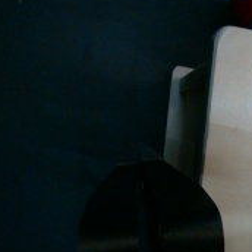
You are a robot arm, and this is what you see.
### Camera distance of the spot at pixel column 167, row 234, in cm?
approx. 7.6 centimeters

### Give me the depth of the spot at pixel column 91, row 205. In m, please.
approx. 0.083 meters

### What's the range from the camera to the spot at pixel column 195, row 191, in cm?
approx. 8.5 centimeters

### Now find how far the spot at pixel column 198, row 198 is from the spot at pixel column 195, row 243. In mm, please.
approx. 14 millimeters

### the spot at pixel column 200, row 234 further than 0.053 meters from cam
yes

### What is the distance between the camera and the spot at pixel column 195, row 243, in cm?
approx. 7.1 centimeters

